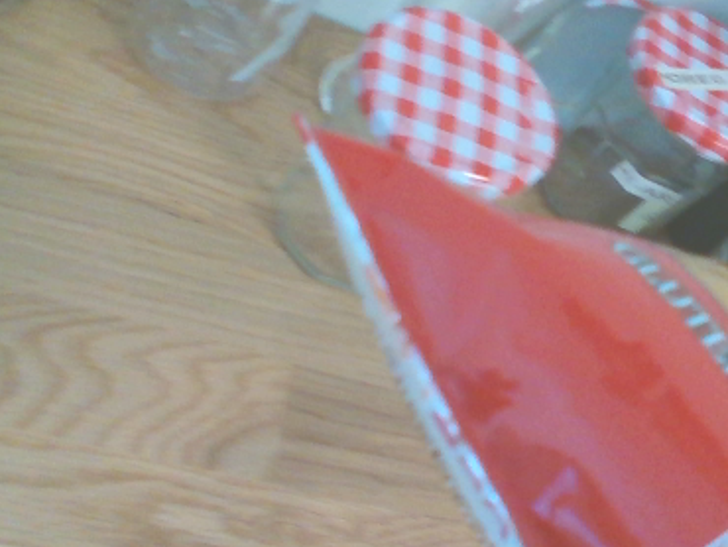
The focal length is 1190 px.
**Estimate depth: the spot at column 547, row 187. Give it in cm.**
54.9 cm

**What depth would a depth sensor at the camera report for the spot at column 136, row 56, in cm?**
47.5 cm

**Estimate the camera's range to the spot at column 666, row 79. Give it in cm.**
49.0 cm

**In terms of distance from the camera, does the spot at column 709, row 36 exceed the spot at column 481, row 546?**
yes

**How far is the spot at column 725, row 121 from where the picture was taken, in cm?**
49.6 cm

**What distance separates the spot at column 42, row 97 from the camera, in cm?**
44.7 cm

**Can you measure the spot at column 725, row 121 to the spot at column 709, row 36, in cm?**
5.4 cm

